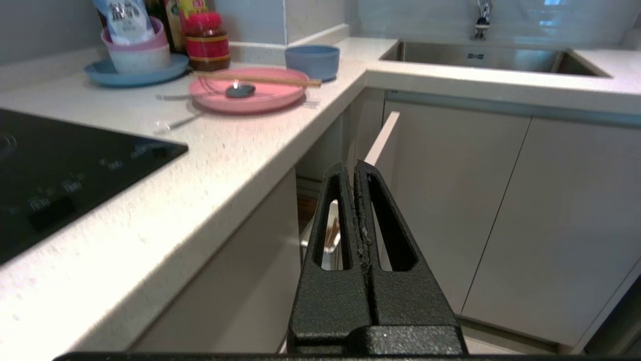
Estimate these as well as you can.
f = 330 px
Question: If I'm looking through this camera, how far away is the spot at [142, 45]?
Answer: 61.4 cm

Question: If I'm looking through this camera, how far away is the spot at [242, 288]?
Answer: 42.1 cm

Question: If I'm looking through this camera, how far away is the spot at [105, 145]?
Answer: 39.3 cm

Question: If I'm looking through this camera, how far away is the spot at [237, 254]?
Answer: 39.3 cm

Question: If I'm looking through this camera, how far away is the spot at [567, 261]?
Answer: 83.4 cm

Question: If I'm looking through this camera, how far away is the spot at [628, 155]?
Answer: 66.4 cm

